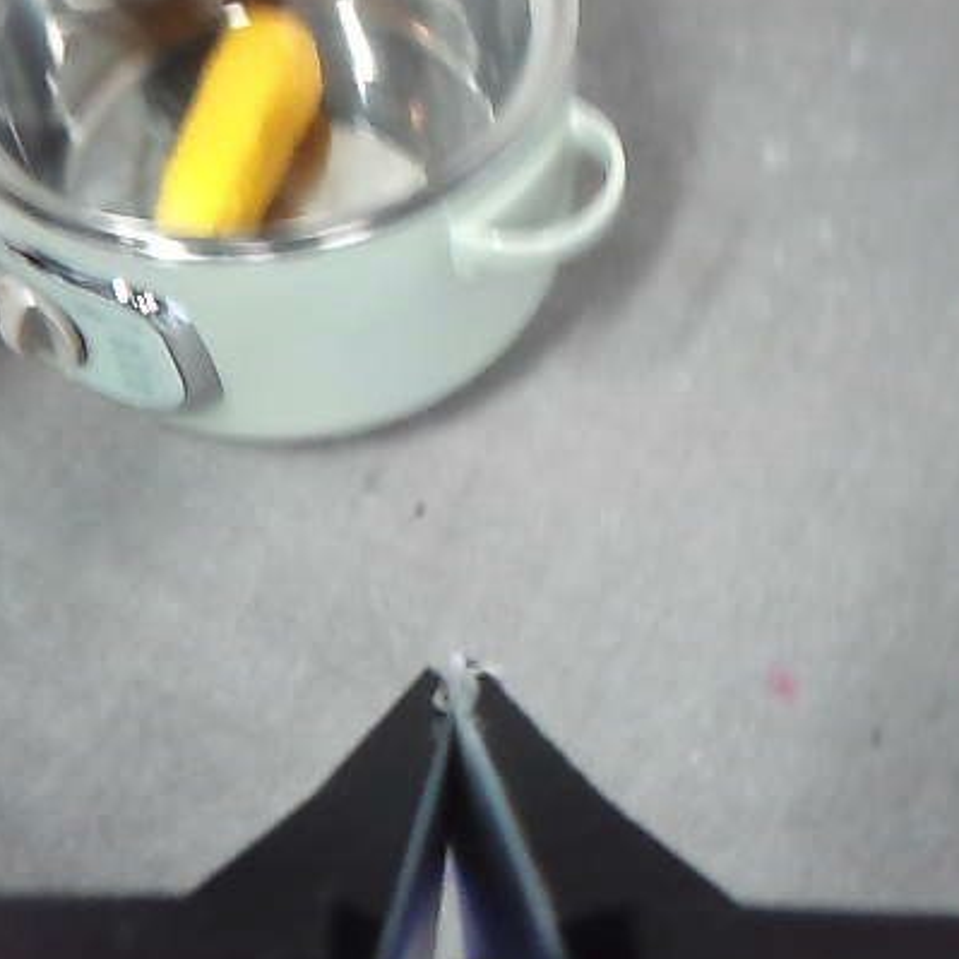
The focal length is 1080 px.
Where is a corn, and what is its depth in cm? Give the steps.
Location: (251, 109)
Endpoints: (191, 106), (296, 148)
Size in pixels = √((296 − 191)² + (148 − 106)²) = 113 px
True size ≈ 4.4 cm
Depth = focal length × true size ÷ size in pixels = 1080 × 4.4 ÷ 113 = 42.1 cm
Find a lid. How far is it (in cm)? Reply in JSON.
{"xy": [58, 32], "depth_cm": 44.4}
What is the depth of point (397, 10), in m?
0.48
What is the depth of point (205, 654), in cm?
42.6
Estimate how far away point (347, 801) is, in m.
0.09
